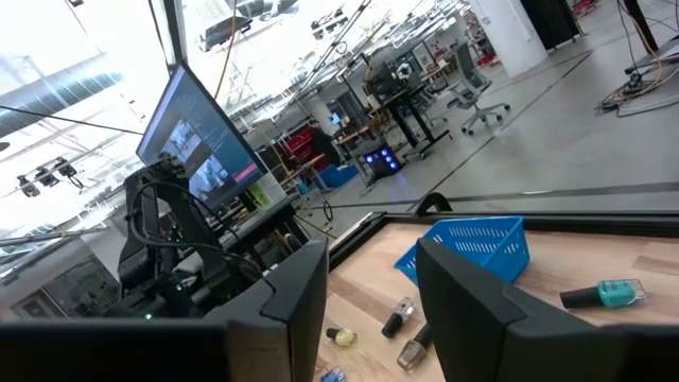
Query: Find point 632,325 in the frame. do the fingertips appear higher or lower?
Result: higher
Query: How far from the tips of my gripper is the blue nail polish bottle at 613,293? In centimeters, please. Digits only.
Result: 31
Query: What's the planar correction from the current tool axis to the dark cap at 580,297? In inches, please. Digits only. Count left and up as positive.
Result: -9, -6
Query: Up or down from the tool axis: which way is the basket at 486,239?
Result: down
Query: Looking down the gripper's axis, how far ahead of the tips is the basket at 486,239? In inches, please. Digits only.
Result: 13
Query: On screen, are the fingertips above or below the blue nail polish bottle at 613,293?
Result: above
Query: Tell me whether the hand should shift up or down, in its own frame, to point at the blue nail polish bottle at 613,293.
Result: down
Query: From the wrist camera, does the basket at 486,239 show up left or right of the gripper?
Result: right
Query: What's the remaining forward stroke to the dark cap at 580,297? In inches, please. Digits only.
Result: 7
